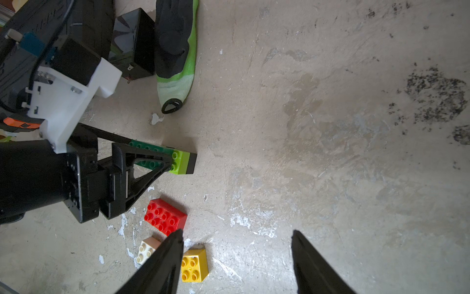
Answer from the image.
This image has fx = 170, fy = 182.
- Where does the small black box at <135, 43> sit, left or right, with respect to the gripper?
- For the small black box at <135, 43>, it's left.
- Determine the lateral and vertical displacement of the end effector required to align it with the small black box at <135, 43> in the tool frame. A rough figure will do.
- Go 0.17 m left and 0.11 m up.
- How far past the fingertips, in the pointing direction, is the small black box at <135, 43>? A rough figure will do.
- 0.27 m or so.
